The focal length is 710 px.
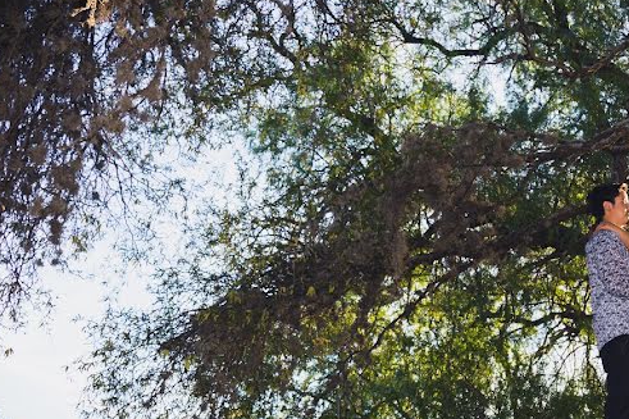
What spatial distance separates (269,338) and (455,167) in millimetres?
1970

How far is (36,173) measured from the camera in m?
4.14

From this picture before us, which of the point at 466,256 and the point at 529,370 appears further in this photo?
the point at 529,370

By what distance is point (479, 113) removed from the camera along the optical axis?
8793mm

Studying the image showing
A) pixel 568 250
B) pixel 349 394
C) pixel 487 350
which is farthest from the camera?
pixel 487 350

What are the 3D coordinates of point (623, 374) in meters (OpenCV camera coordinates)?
(1.79, 0.96, 3.90)

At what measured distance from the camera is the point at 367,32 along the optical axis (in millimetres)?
6102

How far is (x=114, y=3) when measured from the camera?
3844 millimetres

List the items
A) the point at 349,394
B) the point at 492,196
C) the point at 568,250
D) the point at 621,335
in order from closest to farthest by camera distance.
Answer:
the point at 621,335
the point at 349,394
the point at 492,196
the point at 568,250

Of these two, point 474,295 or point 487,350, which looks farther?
point 487,350

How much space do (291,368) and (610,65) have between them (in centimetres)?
459

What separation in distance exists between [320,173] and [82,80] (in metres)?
4.04

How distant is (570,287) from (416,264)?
3.67 metres

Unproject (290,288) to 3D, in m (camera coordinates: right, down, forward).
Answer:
(-0.18, 0.64, 5.69)

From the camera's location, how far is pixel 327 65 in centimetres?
613

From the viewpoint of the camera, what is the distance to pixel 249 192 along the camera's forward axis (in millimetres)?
9605

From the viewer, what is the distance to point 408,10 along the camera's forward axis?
7204 millimetres

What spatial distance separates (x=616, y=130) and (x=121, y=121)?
13.2 ft

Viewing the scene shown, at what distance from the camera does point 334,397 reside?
24.7 feet

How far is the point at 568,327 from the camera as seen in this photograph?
9503 millimetres

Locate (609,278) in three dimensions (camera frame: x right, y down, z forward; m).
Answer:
(1.79, 0.42, 4.13)

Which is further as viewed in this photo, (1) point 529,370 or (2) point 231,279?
(1) point 529,370

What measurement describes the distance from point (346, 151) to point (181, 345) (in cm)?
294
